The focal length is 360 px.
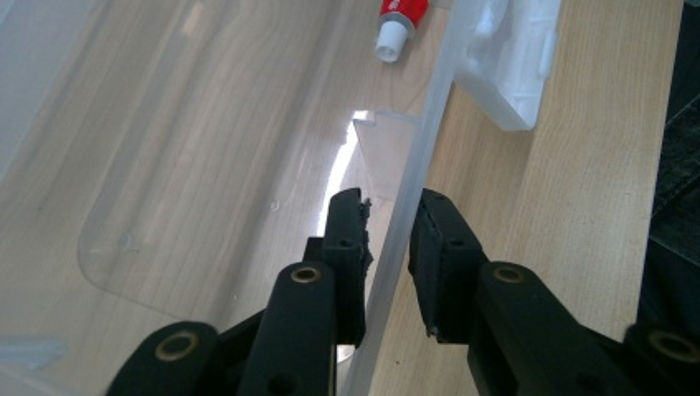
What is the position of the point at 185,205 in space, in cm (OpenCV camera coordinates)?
(-9.4, 0.4, 20.4)

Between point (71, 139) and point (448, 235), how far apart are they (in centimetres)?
25.0

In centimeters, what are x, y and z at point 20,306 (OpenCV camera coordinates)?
(-18.9, 6.2, 20.4)

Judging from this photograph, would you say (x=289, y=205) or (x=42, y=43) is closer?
(x=289, y=205)

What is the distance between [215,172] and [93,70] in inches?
4.68

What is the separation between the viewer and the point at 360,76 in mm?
207

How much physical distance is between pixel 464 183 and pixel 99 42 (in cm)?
25.4

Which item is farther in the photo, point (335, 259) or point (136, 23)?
point (136, 23)

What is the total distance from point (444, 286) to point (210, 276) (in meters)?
0.153

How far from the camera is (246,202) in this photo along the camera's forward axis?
0.656 ft

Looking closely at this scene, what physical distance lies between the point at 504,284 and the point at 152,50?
0.254 meters

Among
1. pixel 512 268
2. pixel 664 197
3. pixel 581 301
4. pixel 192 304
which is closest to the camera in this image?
pixel 512 268

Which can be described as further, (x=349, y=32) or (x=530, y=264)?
(x=349, y=32)

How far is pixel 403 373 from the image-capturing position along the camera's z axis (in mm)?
170

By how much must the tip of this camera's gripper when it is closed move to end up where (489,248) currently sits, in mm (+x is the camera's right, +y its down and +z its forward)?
(60, 17, 64)

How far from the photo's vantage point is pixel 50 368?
193 mm

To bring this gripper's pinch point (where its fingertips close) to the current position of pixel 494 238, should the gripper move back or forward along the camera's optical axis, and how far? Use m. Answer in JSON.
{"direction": "forward", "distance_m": 0.065}

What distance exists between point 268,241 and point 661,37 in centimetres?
23.7

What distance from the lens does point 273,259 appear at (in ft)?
0.626

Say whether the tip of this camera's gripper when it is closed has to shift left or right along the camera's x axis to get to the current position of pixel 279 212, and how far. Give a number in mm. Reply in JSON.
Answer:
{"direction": "left", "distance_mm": 48}

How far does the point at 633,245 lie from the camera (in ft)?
0.555

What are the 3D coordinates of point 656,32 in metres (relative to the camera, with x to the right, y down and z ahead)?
(0.164, -0.089, 0.191)

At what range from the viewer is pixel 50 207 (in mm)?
217

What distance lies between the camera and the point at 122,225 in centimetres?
20.7

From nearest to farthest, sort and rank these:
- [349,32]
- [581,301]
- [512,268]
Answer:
[512,268] → [581,301] → [349,32]

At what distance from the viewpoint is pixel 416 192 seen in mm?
92

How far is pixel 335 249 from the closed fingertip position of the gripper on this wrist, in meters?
0.039
